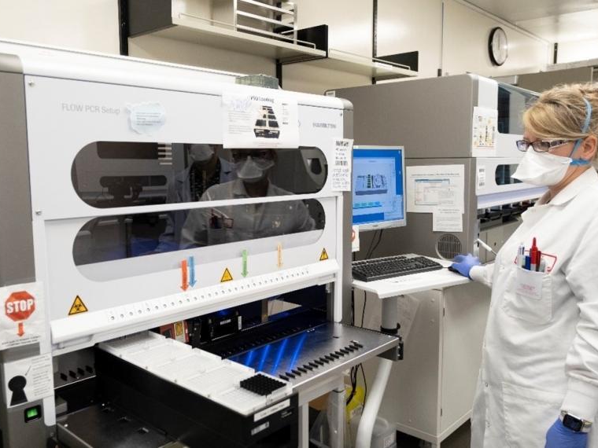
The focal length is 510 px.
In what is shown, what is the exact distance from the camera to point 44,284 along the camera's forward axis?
0.95 m

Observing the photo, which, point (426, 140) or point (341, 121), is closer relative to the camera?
point (341, 121)

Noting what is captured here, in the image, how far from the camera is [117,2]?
1898mm

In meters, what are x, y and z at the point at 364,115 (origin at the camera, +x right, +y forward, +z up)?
(0.33, 2.60, 0.55)

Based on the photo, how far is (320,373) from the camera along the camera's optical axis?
47.6 inches

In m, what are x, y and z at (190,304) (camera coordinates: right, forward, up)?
(-0.25, 1.18, -0.19)

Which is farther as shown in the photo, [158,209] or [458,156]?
[458,156]

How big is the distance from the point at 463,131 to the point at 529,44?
3.60 meters

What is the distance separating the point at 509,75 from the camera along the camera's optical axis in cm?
476

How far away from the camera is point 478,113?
233 centimetres

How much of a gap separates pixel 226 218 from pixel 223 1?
3.42 ft

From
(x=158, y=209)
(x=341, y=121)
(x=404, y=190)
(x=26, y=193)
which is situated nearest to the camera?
(x=26, y=193)

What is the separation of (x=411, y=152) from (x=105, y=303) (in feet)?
5.86

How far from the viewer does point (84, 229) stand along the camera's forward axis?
1.05 meters

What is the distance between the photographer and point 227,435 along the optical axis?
0.88 m

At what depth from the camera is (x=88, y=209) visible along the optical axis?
1.00m

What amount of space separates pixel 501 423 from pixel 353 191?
3.34 ft

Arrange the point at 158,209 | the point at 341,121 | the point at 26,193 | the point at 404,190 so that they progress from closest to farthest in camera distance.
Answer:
1. the point at 26,193
2. the point at 158,209
3. the point at 341,121
4. the point at 404,190

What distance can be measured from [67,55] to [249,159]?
515 millimetres

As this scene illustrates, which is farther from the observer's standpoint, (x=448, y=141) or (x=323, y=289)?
(x=448, y=141)

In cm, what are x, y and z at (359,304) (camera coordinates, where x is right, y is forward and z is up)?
(30, 256, -40)

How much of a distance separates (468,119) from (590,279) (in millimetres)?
1146

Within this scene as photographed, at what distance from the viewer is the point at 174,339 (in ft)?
4.17
